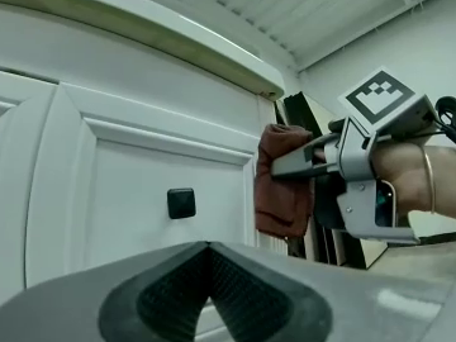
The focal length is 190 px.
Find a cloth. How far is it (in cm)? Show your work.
Location: (280, 188)
Edge pixels: (255, 181), (309, 181)
Size in pixels = 309 - 255 = 54 px
Real size ≈ 7.0 cm
Depth = focal length * real size / size in pixels = 190 * 7.0 / 54 = 24.6 cm
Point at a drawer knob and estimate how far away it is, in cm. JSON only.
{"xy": [181, 202], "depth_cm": 19.0}
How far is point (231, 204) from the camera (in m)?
0.245
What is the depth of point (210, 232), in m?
0.219
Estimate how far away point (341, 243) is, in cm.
135.6
